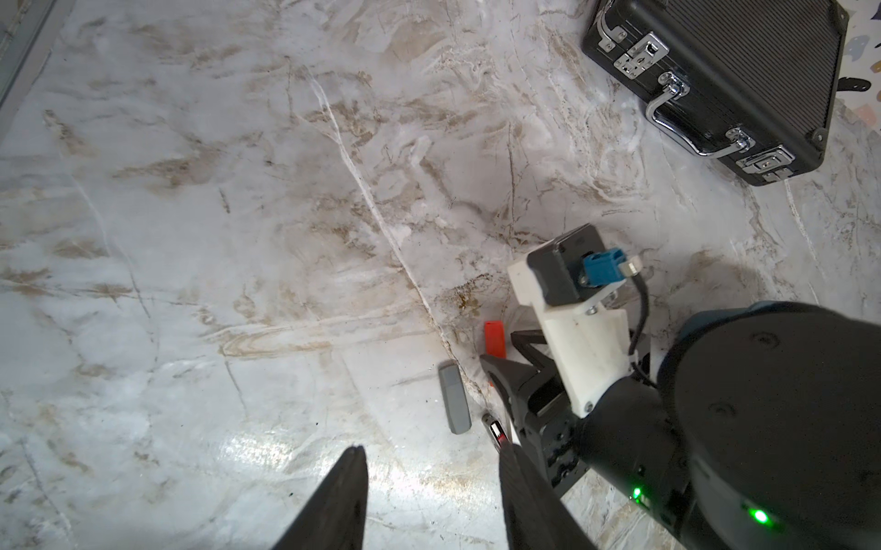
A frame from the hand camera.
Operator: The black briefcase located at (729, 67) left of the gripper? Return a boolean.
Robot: false
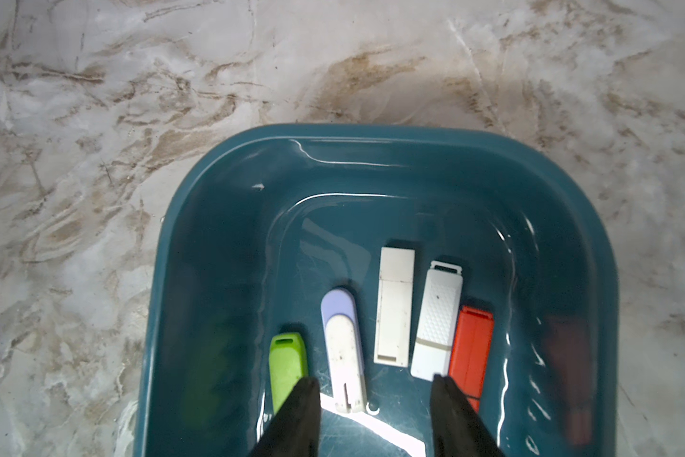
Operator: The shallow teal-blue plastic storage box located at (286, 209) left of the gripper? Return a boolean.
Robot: true
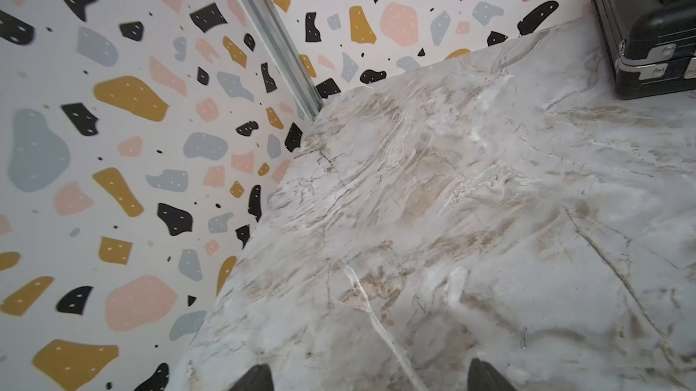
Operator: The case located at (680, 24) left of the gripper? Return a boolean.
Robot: false
